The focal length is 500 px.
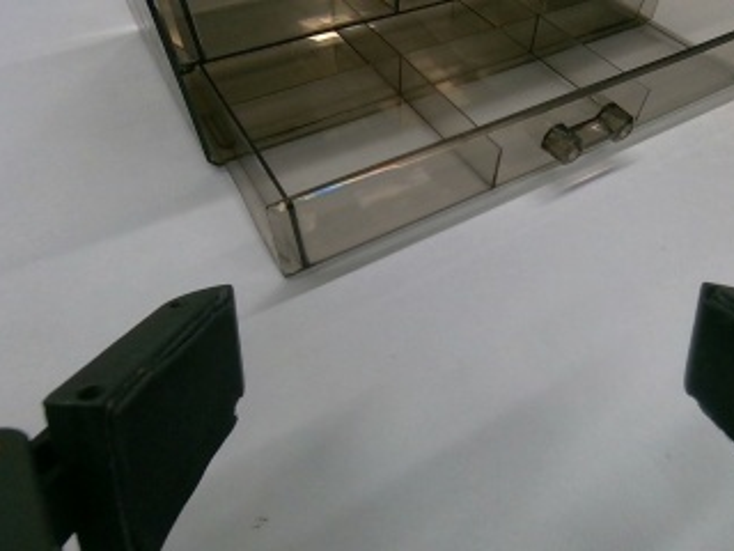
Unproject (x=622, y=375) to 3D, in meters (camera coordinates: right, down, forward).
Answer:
(0.069, 0.027, 0.128)

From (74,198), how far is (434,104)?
0.143m

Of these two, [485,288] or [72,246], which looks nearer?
[485,288]

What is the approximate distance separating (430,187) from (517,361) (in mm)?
61

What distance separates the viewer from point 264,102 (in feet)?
0.604

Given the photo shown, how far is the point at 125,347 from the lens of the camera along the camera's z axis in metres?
0.068

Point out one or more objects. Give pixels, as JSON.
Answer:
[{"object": "small clear handle", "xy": [590, 129]}]

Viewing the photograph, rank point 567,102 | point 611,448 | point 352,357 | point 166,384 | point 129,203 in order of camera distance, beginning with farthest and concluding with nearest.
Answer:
point 129,203
point 567,102
point 352,357
point 611,448
point 166,384

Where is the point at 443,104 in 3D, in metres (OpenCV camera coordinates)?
(0.033, -0.073, 0.210)

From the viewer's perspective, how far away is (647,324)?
13.7 centimetres

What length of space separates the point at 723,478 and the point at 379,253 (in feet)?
0.359

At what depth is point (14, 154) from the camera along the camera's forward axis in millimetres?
203

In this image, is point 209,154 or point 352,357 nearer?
point 352,357

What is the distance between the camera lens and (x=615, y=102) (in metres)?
0.173

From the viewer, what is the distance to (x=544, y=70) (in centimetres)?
22.5

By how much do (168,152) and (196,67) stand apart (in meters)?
0.046

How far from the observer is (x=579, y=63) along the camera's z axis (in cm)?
22.8

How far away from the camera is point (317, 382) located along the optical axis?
134 millimetres
